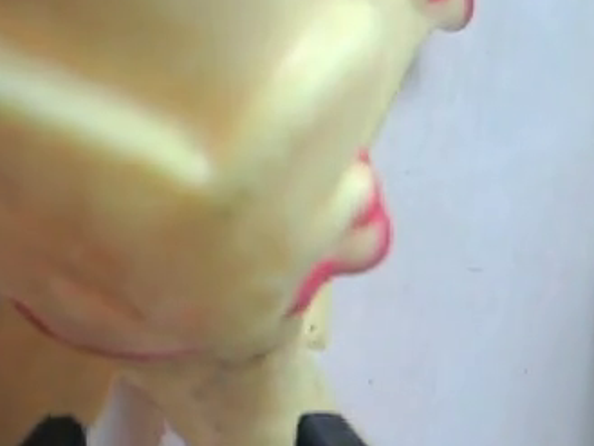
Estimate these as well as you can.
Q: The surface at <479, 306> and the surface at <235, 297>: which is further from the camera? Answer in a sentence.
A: Given the surface at <479, 306> and the surface at <235, 297>, the farther one from the lens is the surface at <479, 306>.
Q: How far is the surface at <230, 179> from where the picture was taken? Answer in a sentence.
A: From the viewpoint of this photo, the surface at <230, 179> is 6.7 cm away.
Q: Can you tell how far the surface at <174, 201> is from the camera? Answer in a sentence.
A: From the viewpoint of this photo, the surface at <174, 201> is 6.6 cm away.
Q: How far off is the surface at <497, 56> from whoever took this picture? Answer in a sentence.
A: Along the camera's viewing axis, the surface at <497, 56> is 25.4 cm out.
